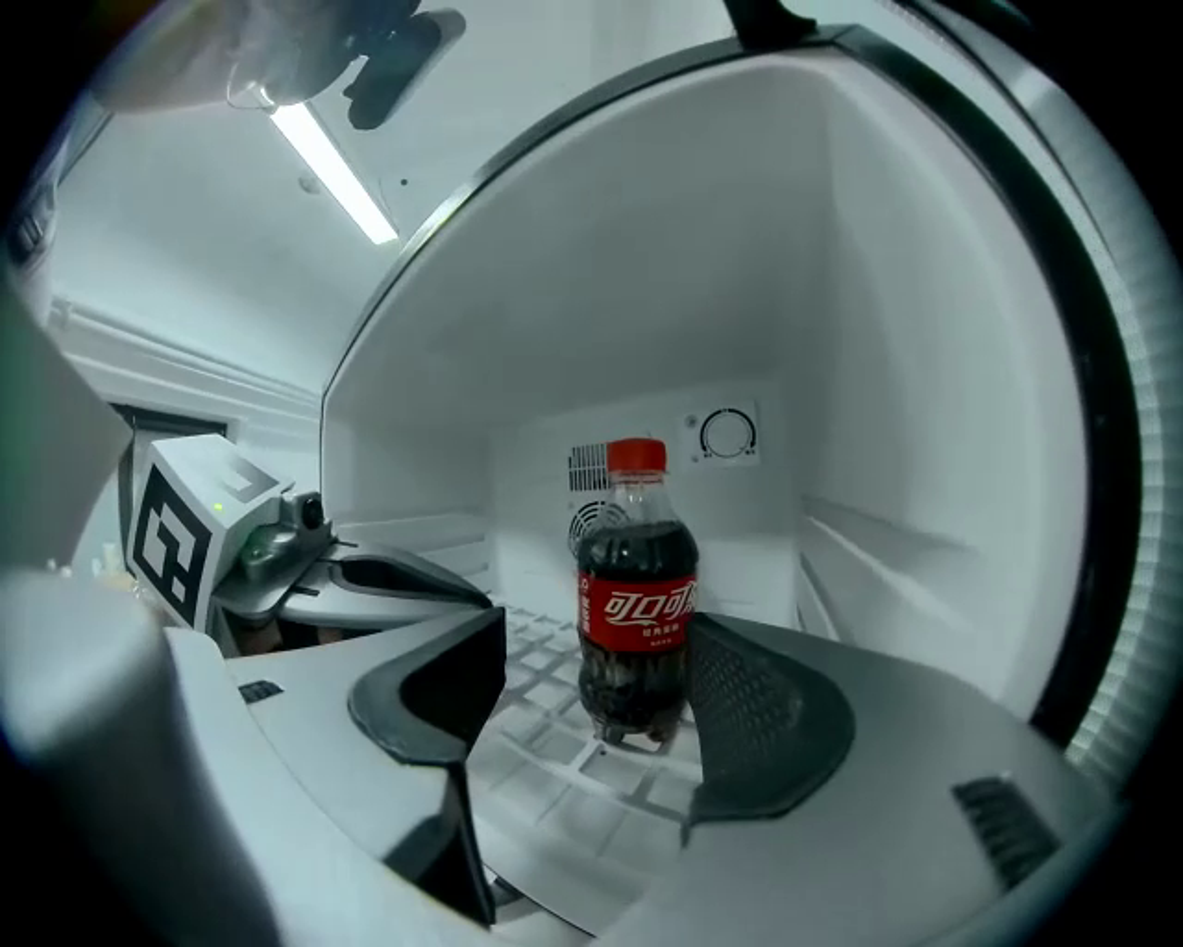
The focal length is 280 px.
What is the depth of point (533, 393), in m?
0.235
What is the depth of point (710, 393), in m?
0.217
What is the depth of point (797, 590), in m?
0.173
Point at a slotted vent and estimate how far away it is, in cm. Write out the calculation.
Position in the image: (588, 459)
Edges: (586, 445), (589, 491)
Size in the image = √((589 − 586)² + (491 − 445)²) = 46 px
Actual size ≈ 4.7 cm
Depth = focal length × actual size / size in the image = 280 × 4.7 / 46 = 28.6 cm
